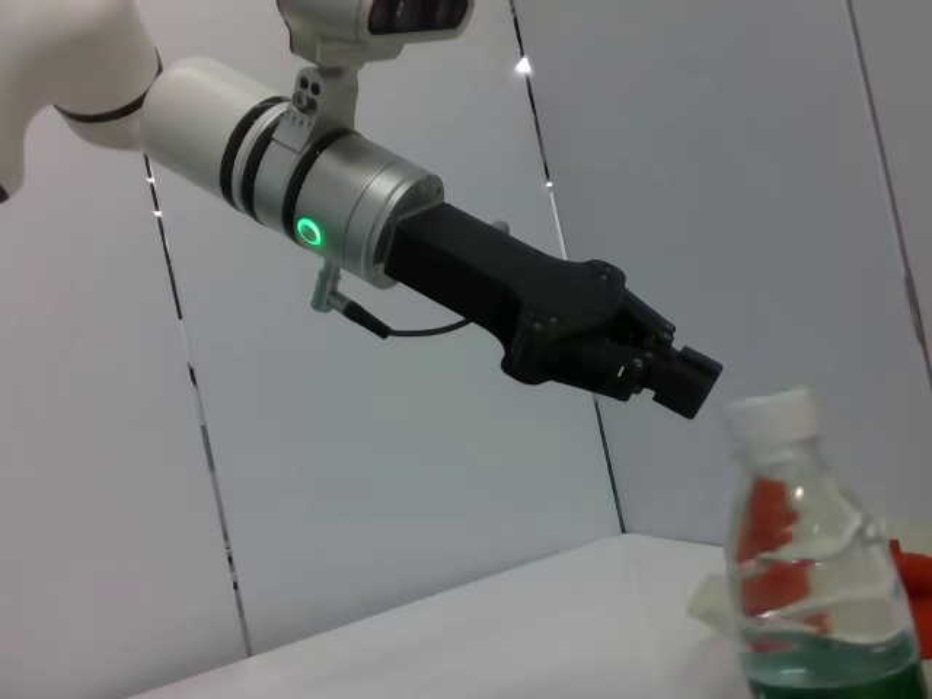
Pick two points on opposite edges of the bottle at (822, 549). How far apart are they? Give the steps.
Real size ≈ 5.3 cm
Opposite edges: (727, 567), (887, 538)
Apparent size = √((887 − 727)² + (567 − 538)²) = 163 px
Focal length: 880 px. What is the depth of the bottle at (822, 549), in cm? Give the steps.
Distance from the camera = focal length × real size / apparent size = 880 × 5.3 / 163 = 28.6 cm
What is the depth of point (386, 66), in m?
0.92
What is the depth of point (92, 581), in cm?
77.7
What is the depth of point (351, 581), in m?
0.86
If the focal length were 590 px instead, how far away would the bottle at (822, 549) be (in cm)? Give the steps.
Distance from the camera = focal length × real size / apparent size = 590 × 5.3 / 163 = 19.2 cm
